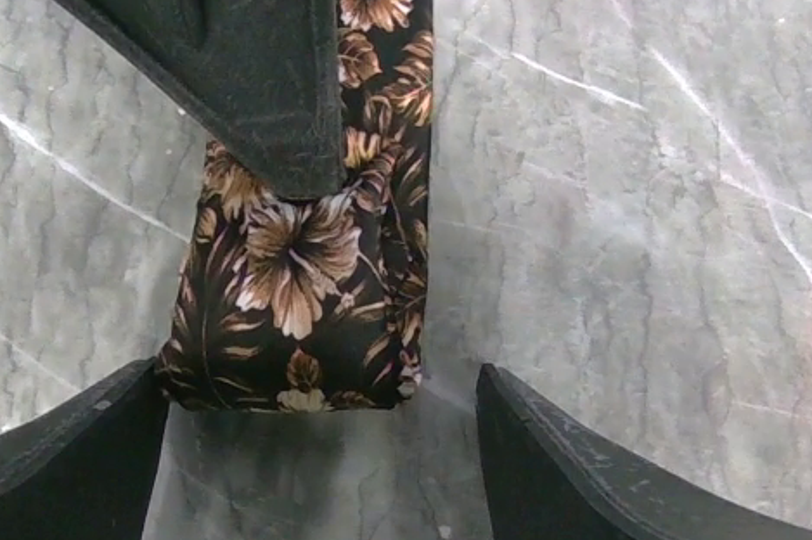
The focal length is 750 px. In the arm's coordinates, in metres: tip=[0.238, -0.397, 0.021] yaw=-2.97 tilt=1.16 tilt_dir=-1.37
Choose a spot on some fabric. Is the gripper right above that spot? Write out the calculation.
Fabric: at (305, 276)
Going straight down, the gripper lands at: (320, 381)
Offset right in the image: about 0.000 m
Offset up in the image: about 0.014 m
Image right, in the arm's axes = (cos(yaw), sin(yaw)) = (cos(-2.97), sin(-2.97)) = (-0.985, -0.171)
Image up, in the arm's axes = (-sin(yaw), cos(yaw)) = (0.171, -0.985)
Move = offset right * image right + offset up * image up = 0.000 * (-0.985, -0.171) + 0.014 * (0.171, -0.985) = (0.002, -0.014) m
New position = tip + move = (0.238, -0.397) + (0.002, -0.014) = (0.240, -0.411) m
Length of the move = sqrt(0.002^2 + (-0.014)^2) = 0.014 m
Lined up (within 0.02 m)? 0.014 < 0.02, so yes
